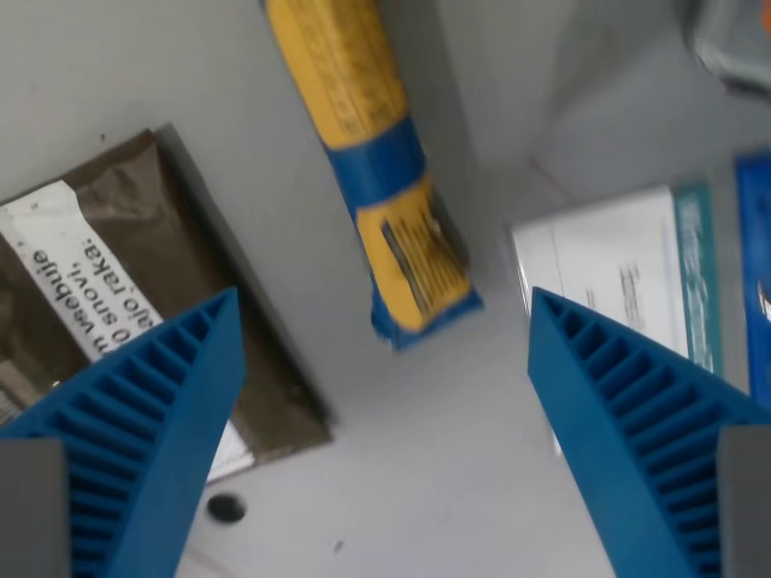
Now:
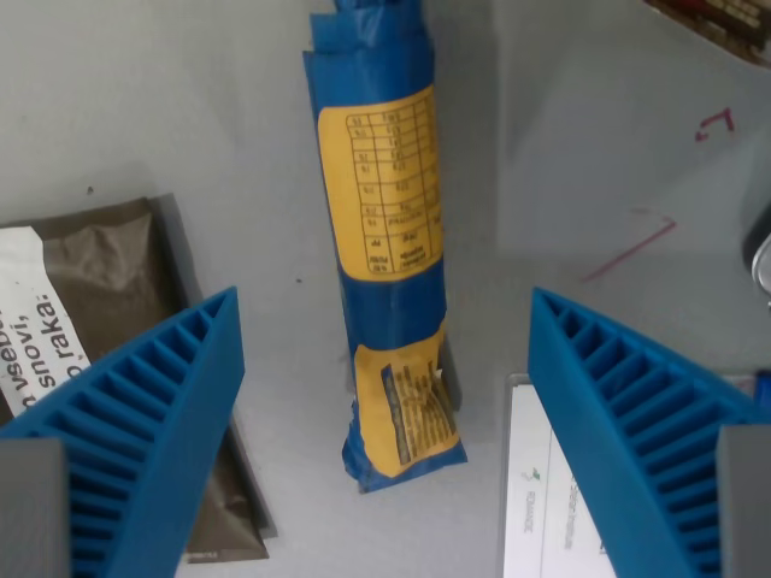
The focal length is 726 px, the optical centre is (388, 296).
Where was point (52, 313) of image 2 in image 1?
[98, 254]
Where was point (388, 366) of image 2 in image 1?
[385, 221]
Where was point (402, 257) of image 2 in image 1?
[370, 115]
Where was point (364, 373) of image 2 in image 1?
[367, 234]
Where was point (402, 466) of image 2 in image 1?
[424, 318]
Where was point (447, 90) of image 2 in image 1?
out of view
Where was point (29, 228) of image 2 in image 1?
[61, 182]
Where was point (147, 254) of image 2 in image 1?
[161, 180]
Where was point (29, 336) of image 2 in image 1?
[85, 280]
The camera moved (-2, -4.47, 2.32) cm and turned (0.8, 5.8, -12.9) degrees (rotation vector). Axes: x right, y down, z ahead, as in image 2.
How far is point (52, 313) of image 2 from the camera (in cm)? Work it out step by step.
Match in image 1: (98, 254)
Lens distortion: small
With the camera's turn undone = (98, 254) rotated by (-0.8, -5.8, 12.9) degrees = (27, 187)
Shift in y = 187 - 313 = -126 px
Pixels from centre = 187 - 296 = -109 px
Depth = (focal length * move down - pixels from centre * move ahead) / shift = (726 * (-4.47) - (-109) * 2.32) / (-126) = (-3245.22 - (-252.88)) / (-126) = -2992.34 / (-126) = 23.7 cm
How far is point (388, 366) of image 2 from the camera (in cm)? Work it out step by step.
Match in image 1: (385, 221)
Lens distortion: small
With the camera's turn undone = (385, 221) rotated by (-0.8, -5.8, 12.9) degrees = (328, 224)
Shift in y = 224 - 366 = -142 px
Pixels from centre = 224 - 296 = -72 px
Depth = (focal length * move down - pixels from centre * move ahead) / shift = (726 * (-4.47) - (-72) * 2.32) / (-142) = (-3245.22 - (-167.04)) / (-142) = -3078.18 / (-142) = 21.7 cm
